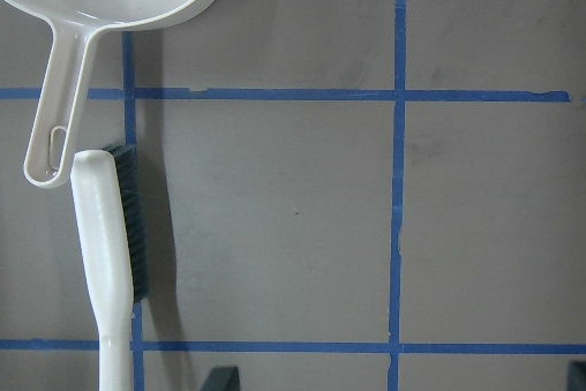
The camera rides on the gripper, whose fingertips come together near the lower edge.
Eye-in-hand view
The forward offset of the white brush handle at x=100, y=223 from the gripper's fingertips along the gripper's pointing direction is 11.1 in.
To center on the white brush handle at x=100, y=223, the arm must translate left.
